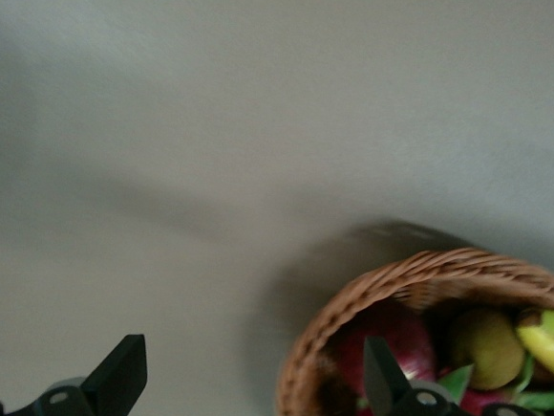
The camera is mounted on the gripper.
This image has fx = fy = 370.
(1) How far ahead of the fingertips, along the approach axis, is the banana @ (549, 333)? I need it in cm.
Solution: 9.6
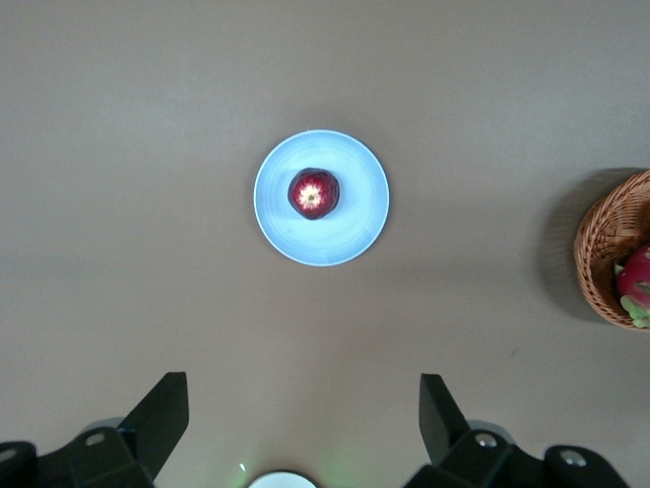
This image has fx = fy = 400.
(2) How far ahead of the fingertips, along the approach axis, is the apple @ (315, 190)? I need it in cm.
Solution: 35.6
